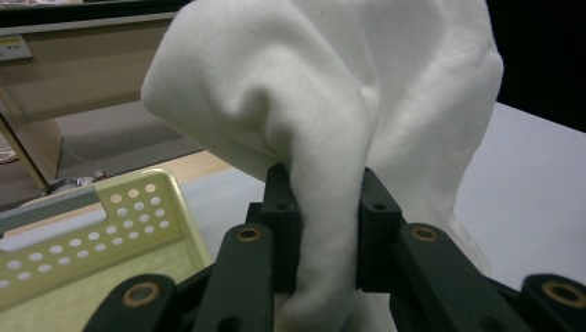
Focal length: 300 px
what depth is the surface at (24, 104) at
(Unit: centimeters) Around 126.3 cm.
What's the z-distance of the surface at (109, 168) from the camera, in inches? Around 63.6 in.
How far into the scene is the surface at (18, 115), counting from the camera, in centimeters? Around 127.4 cm.
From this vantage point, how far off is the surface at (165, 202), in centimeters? Around 29.7 cm.
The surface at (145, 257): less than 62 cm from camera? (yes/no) Yes.
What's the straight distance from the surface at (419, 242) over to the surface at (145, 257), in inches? Around 11.9 in.
